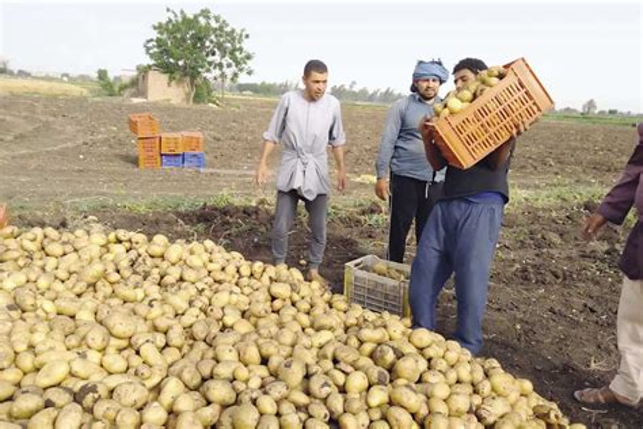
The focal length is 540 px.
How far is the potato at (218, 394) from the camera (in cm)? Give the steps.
Edges: (201, 392), (236, 392)
Actual span ~ 15.5 cm
Apparent span = 236 - 201 = 35 px
Depth = focal length * actual span / apparent span = 540 * 15.5 / 35 = 239.1 cm
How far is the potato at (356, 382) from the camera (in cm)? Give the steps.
Edges: (344, 382), (368, 382)
Actual span ~ 11.4 cm
Apparent span = 368 - 344 = 24 px
Depth = focal length * actual span / apparent span = 540 * 11.4 / 24 = 256.5 cm
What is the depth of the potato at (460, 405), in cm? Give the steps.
Edges: (446, 403), (470, 403)
Actual span ~ 11.5 cm
Apparent span = 470 - 446 = 24 px
Depth = focal length * actual span / apparent span = 540 * 11.5 / 24 = 258.8 cm
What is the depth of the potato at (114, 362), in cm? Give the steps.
Edges: (101, 363), (128, 363)
Actual span ~ 12.7 cm
Apparent span = 128 - 101 = 27 px
Depth = focal length * actual span / apparent span = 540 * 12.7 / 27 = 254.0 cm
